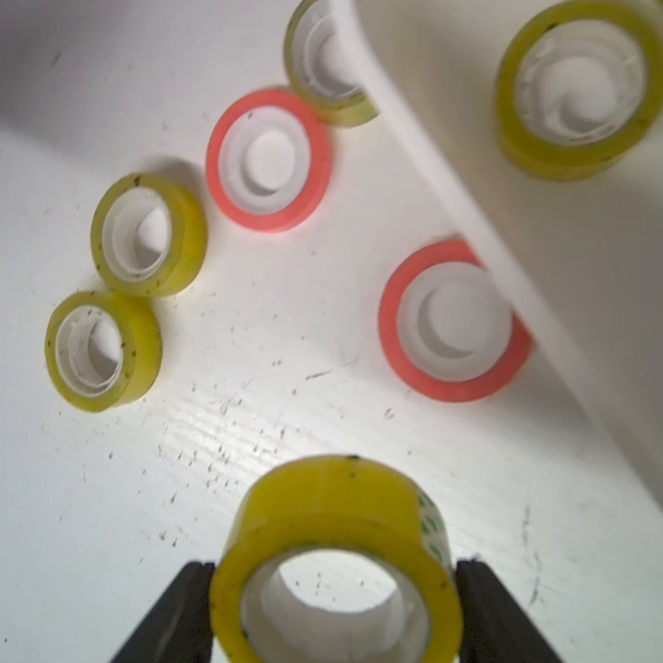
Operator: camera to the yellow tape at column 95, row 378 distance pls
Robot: It's about 21.1 centimetres away.
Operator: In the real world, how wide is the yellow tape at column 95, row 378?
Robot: Around 5.1 centimetres across.
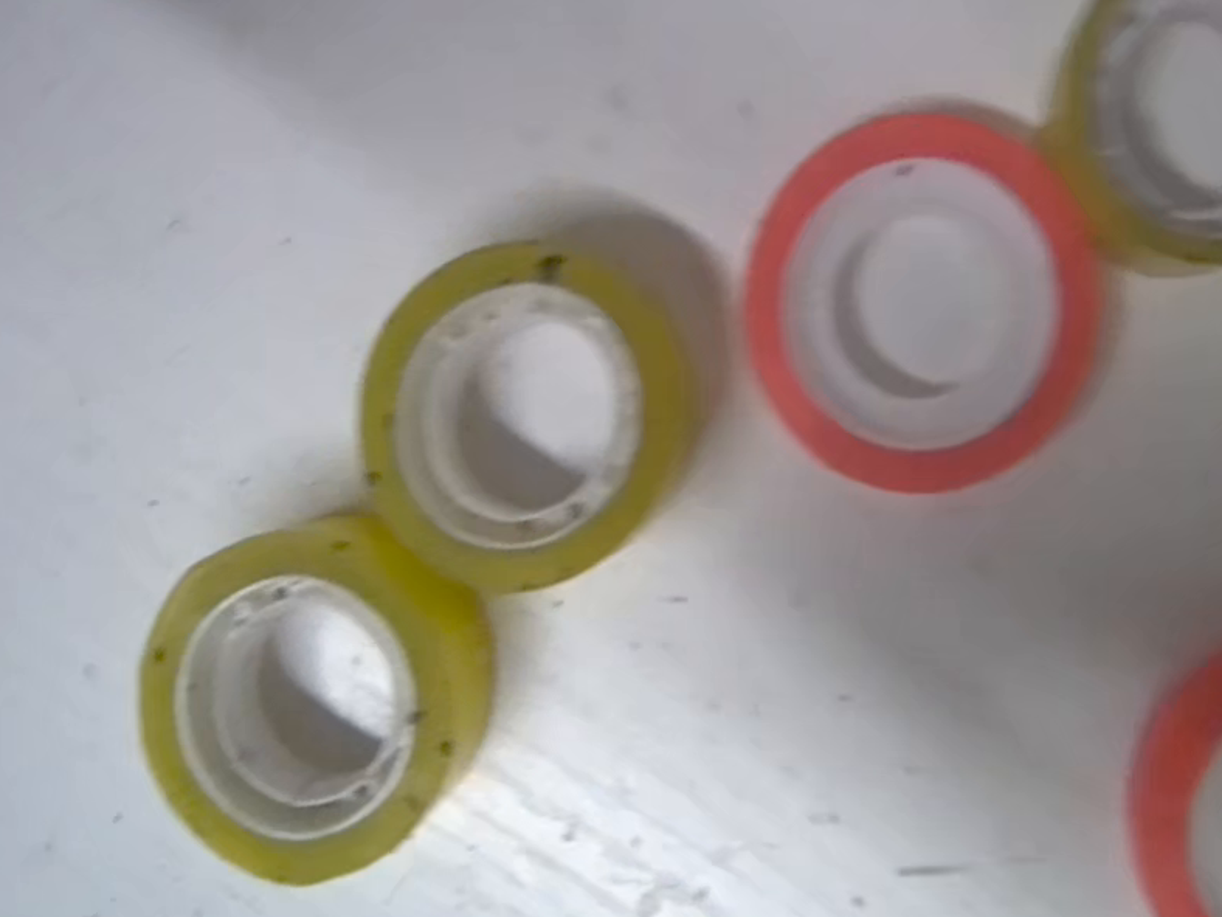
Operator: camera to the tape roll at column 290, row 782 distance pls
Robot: It's about 15.9 centimetres away.
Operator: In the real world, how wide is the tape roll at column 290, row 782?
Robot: Around 4.7 centimetres across.
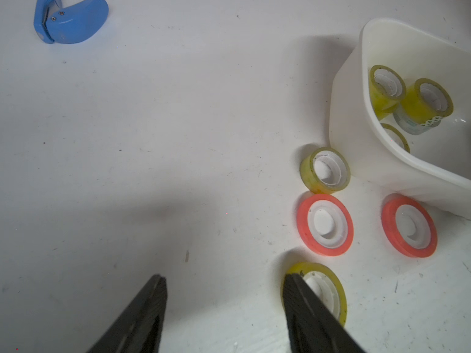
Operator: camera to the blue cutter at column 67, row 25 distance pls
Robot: It's about 19.2 centimetres away.
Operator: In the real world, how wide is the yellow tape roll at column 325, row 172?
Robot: Around 4.6 centimetres across.
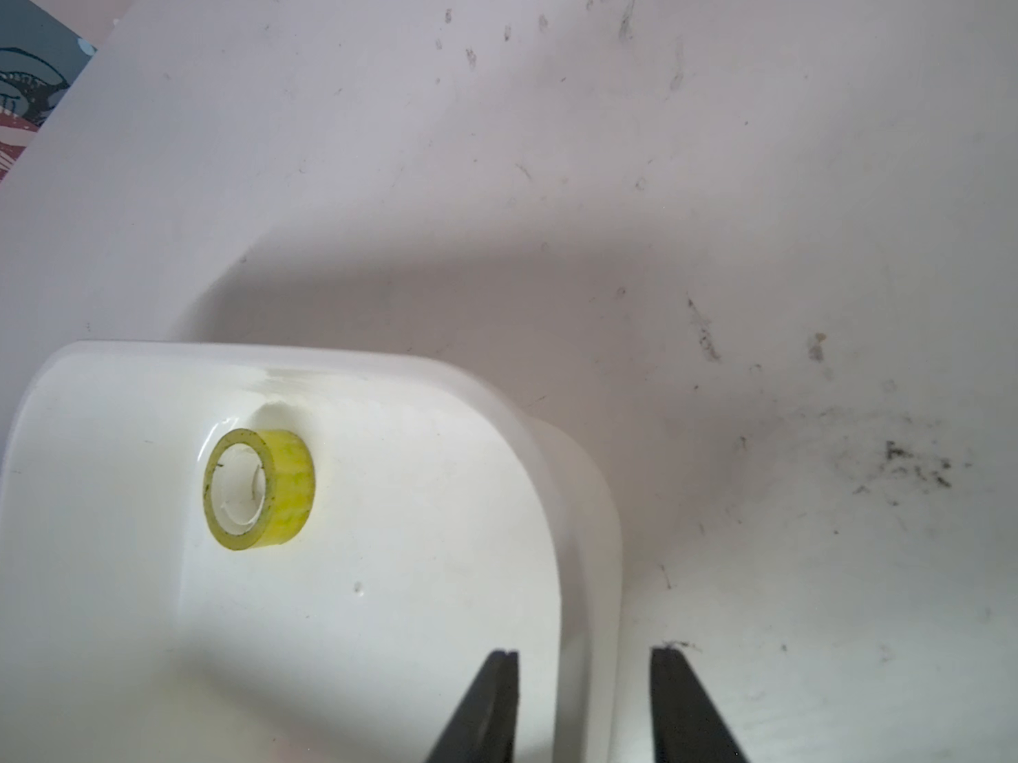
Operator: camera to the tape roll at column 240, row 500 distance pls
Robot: It's about 20.7 centimetres away.
